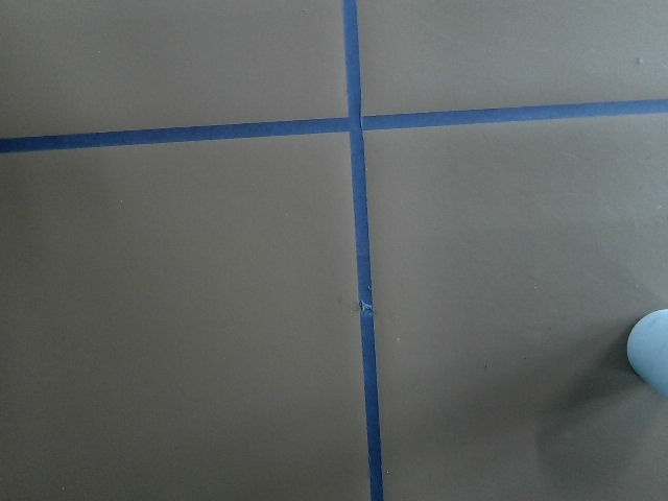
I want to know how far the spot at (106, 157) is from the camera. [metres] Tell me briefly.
About 0.339 m.
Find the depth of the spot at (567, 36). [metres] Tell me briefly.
Approximately 0.342 m.
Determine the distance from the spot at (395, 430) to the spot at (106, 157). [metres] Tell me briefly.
Best guess: 0.289 m.
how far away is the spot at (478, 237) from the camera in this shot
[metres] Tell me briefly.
0.354 m or so.
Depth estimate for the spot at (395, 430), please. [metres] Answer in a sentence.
It's 0.368 m away.
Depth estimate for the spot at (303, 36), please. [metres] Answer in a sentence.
I'd say 0.335 m.
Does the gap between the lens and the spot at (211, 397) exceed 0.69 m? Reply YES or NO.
NO
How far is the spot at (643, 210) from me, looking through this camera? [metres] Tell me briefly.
Somewhere near 0.356 m.
